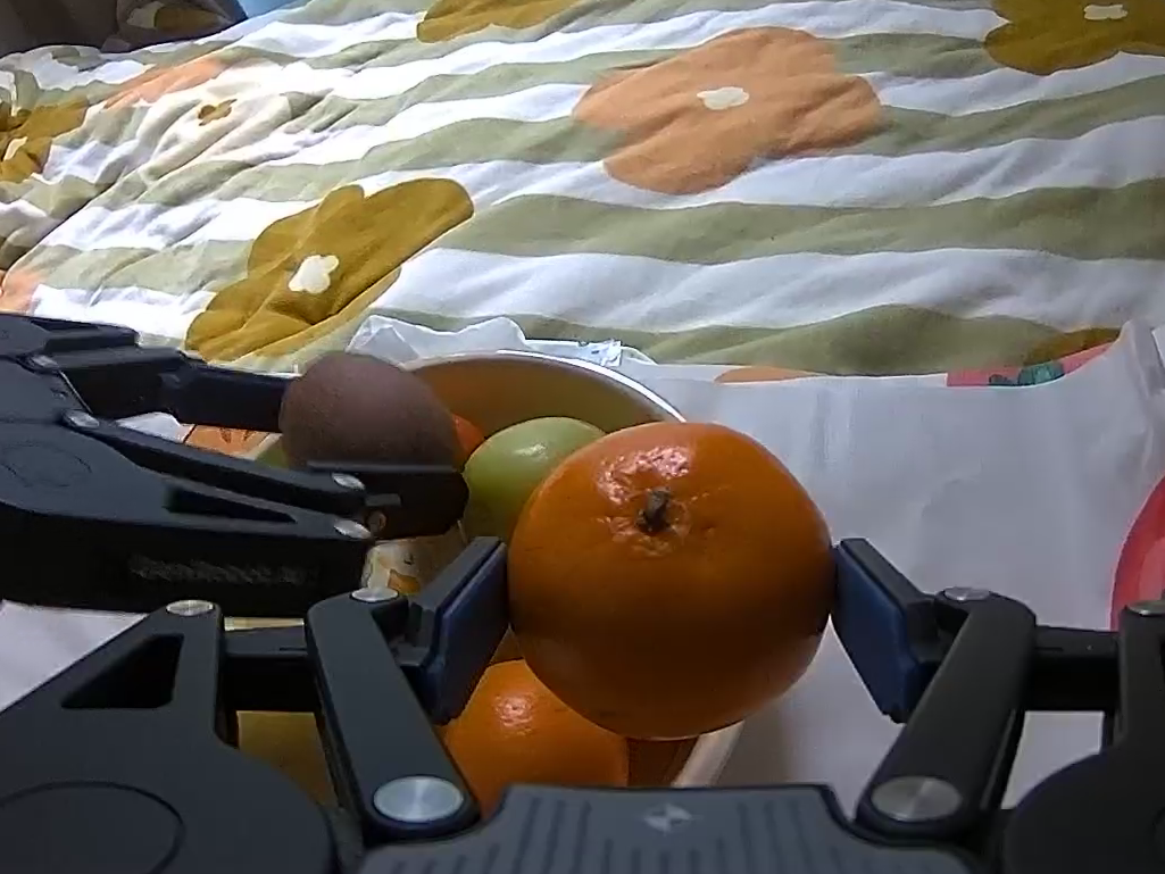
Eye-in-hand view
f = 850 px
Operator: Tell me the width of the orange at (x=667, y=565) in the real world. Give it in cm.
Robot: 4.9 cm
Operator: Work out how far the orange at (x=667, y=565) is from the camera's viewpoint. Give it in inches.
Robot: 4.7 in
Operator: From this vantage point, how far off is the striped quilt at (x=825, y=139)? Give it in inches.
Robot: 27.9 in
